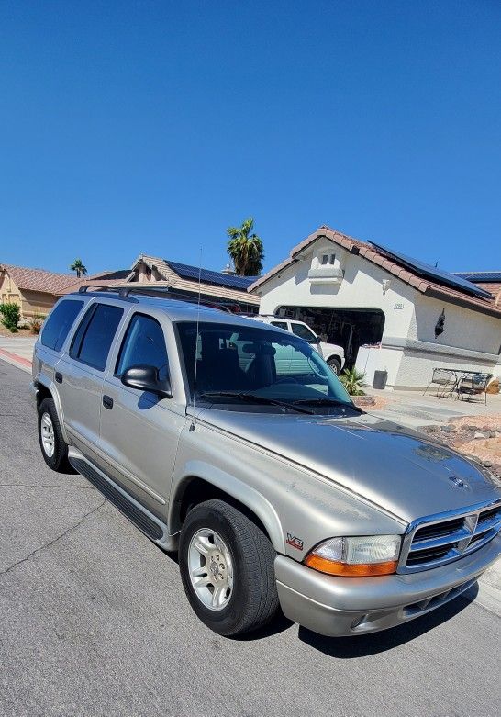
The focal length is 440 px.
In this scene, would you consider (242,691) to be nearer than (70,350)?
Yes

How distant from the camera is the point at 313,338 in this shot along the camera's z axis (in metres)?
13.7

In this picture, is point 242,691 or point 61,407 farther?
point 61,407

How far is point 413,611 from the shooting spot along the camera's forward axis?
210 centimetres

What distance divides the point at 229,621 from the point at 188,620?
0.38 meters

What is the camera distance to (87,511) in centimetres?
378

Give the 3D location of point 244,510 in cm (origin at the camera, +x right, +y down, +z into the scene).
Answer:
(-3, 80, 230)

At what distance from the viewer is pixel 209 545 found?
2467 millimetres

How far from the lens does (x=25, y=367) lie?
13.3 metres

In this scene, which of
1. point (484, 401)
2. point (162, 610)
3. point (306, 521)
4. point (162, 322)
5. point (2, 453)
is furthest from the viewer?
point (484, 401)

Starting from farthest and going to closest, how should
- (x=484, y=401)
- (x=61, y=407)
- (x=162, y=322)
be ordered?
1. (x=484, y=401)
2. (x=61, y=407)
3. (x=162, y=322)

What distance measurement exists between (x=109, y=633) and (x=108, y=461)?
126 centimetres

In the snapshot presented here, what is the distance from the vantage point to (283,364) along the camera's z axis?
362 cm

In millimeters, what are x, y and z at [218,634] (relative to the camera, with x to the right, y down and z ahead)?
(-175, 1525, 2420)

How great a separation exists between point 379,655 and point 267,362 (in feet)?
6.73

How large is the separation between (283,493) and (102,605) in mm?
1421

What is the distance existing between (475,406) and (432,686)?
1192 centimetres

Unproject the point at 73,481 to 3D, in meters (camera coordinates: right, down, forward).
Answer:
(-1.78, 1.24, 4.43)

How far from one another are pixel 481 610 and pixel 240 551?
6.91ft

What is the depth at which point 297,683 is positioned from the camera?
2178 mm

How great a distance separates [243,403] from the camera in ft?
9.32

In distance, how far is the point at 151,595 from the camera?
2719 millimetres

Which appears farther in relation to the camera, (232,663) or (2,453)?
(2,453)
